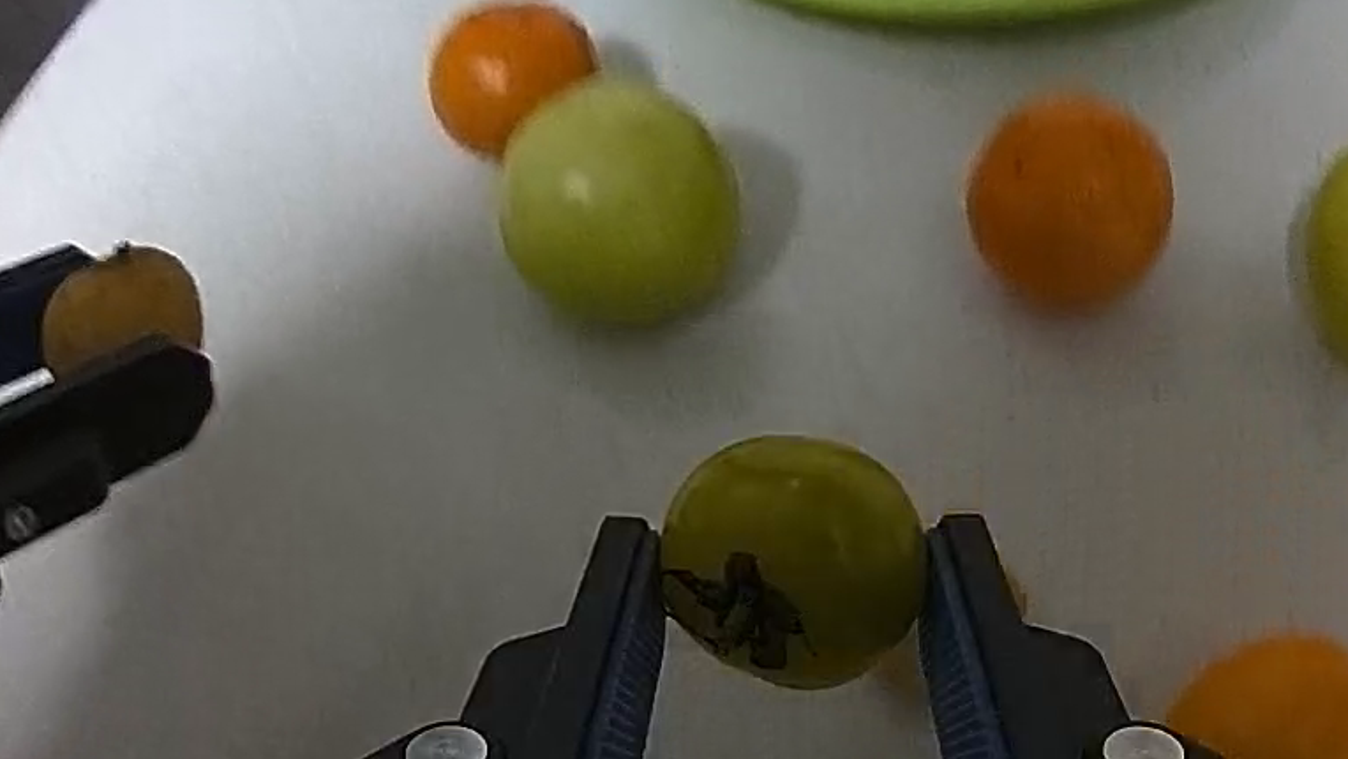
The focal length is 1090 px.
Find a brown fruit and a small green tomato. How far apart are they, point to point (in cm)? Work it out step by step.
Brown fruit: pixel (115, 304), depth ≈ 13.7 cm
Small green tomato: pixel (794, 560), depth ≈ 10.5 cm
Difference in the image plane ≈ 10.1 cm
Depth difference = 13.7 - 10.5 = 3.2 cm
Total distance = √(difference in the image plane² + depth difference²) = √(10.1² + 3.2²) = 10.6 cm
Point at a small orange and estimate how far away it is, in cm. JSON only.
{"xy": [1288, 719], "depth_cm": 13.3}
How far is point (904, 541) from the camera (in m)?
0.11
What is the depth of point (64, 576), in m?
0.20
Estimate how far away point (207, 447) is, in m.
0.22
